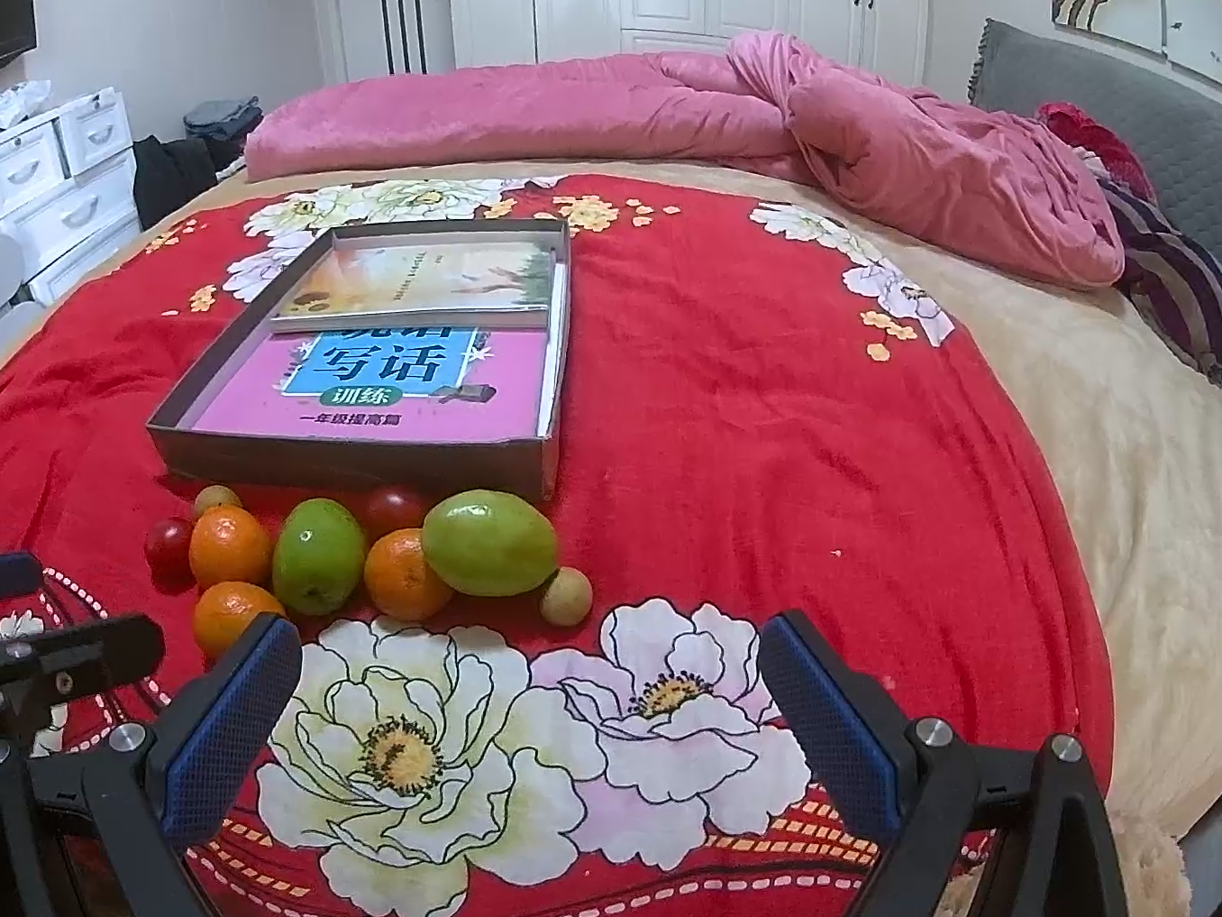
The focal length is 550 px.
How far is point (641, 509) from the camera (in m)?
0.243
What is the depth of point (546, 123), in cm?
71.7
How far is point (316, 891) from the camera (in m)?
0.143
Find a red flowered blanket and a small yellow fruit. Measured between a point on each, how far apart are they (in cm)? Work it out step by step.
Red flowered blanket: pixel (487, 799), depth ≈ 16.1 cm
Small yellow fruit: pixel (567, 599), depth ≈ 20.3 cm
Difference in the image plane ≈ 6.9 cm
Depth difference = 20.3 - 16.1 = 4.2 cm
Straight-line distance = √(difference in the image plane² + depth difference²) = √(6.9² + 4.2²) = 8.1 cm
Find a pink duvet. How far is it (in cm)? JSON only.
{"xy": [968, 179], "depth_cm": 46.2}
